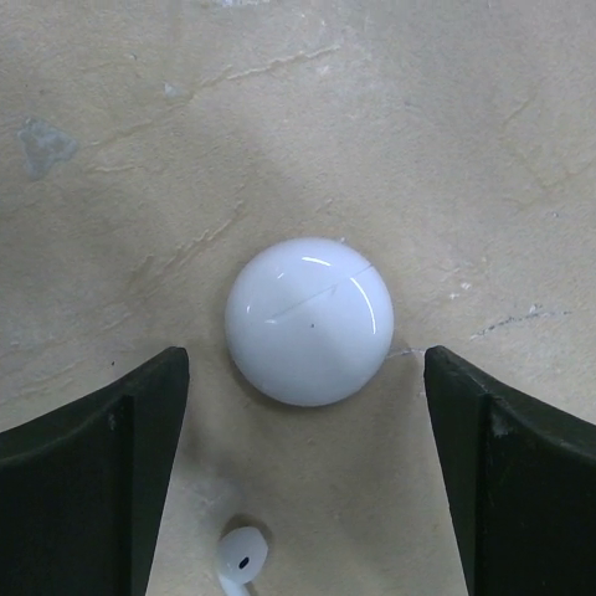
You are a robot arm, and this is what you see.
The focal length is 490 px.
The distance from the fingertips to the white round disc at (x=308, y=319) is 1.3 centimetres.
